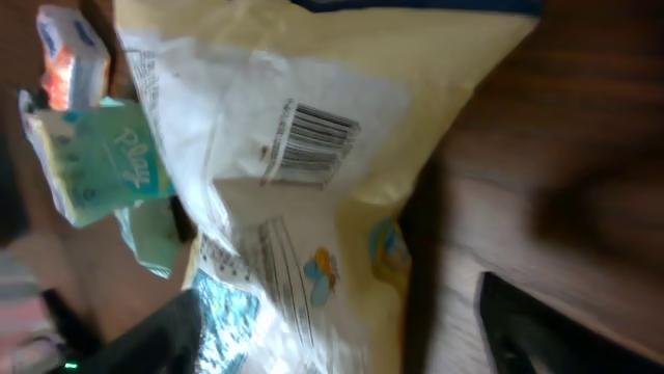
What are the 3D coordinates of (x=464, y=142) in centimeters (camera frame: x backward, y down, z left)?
(-10.7, -1.4, -4.3)

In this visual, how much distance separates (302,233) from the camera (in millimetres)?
97

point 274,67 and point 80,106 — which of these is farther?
point 80,106

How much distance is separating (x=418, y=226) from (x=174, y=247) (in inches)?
7.07

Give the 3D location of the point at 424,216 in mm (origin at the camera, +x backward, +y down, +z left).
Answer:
(-122, 11, -35)

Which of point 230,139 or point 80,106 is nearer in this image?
point 230,139

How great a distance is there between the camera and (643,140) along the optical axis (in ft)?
0.27

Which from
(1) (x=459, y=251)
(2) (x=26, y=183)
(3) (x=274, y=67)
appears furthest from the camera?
(2) (x=26, y=183)

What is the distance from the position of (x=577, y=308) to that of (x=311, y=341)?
8.0 cm

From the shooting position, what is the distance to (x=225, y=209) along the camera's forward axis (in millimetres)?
89

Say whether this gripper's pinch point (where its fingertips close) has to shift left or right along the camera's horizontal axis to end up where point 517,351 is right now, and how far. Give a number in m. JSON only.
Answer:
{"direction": "right", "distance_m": 0.037}

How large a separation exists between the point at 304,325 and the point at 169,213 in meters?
0.17

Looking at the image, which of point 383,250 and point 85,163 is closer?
point 383,250

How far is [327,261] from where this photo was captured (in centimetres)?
10.1

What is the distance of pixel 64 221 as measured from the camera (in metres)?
0.45

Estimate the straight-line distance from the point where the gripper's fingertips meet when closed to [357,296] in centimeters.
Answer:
1.5

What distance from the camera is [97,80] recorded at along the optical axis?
9.06 inches

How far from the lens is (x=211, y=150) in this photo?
0.294ft

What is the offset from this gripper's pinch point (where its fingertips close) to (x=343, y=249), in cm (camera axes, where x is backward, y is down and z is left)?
(-1.1, -1.5, -0.5)

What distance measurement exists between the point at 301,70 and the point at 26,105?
1.168 feet

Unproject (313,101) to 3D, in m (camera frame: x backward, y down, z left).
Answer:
(-0.084, -0.021, 0.004)

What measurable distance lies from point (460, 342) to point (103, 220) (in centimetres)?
36.3

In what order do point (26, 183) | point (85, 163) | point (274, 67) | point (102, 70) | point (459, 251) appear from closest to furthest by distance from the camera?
point (274, 67) → point (459, 251) → point (85, 163) → point (102, 70) → point (26, 183)

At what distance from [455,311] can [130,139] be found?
16.2 centimetres

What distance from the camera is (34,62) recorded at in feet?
1.13

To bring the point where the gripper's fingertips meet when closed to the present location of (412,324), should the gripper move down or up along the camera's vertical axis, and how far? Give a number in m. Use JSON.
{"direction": "down", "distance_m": 0.023}

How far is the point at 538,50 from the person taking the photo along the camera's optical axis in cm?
8.8
